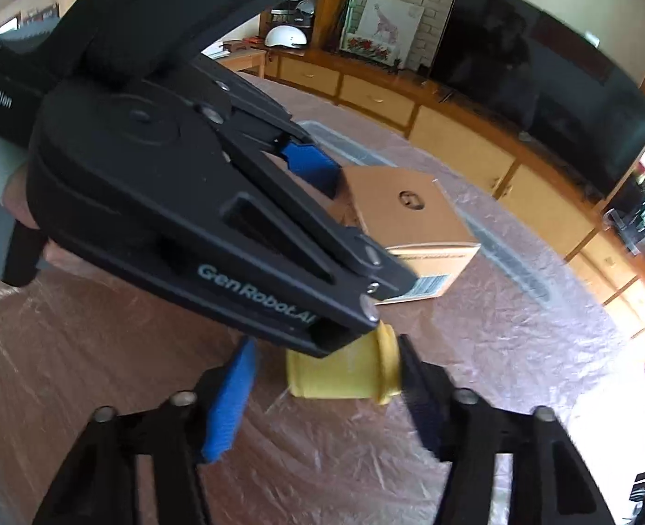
yellow cup visible = YES.
depth order the point at (549, 310) vs the point at (450, 172) - farther = The point at (450, 172).
Distance (the point at (465, 417), the point at (361, 329)) = 0.040 metres.
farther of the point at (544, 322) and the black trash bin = Not visible.
